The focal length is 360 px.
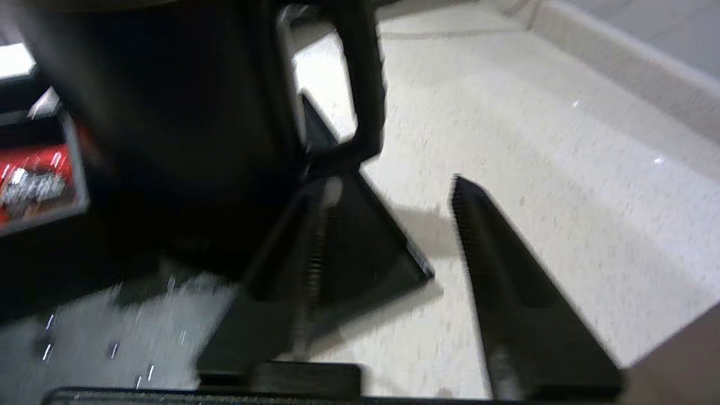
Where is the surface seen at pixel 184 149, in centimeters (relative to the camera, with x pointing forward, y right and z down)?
(18.8, -9.2, -3.0)

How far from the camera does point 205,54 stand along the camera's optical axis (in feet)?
0.523

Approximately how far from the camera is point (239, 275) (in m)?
0.249

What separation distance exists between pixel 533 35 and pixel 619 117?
195 millimetres

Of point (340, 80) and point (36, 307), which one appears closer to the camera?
point (36, 307)

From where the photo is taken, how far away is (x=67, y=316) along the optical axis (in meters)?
0.226

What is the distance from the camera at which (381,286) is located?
24.5 cm

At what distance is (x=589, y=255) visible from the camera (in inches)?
10.49

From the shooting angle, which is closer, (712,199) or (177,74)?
(177,74)

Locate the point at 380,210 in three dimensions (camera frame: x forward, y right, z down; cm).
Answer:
(28.1, 1.6, 0.3)

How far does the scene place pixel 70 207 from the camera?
0.689 feet

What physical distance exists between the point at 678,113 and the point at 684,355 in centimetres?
28.1

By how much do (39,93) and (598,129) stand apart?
1.602ft

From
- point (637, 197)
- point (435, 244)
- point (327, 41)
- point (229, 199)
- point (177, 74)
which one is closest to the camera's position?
point (177, 74)

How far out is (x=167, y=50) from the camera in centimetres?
14.9

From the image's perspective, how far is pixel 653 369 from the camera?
0.717 ft

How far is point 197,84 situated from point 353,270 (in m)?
0.149

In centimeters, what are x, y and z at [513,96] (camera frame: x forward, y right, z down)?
(40.5, 17.5, -12.6)

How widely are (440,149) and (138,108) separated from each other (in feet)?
0.823

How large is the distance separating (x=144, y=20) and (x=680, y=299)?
1.148ft

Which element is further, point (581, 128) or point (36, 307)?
point (581, 128)

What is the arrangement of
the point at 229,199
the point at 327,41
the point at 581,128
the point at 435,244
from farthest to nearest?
1. the point at 327,41
2. the point at 581,128
3. the point at 435,244
4. the point at 229,199

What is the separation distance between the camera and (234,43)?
16.4 cm
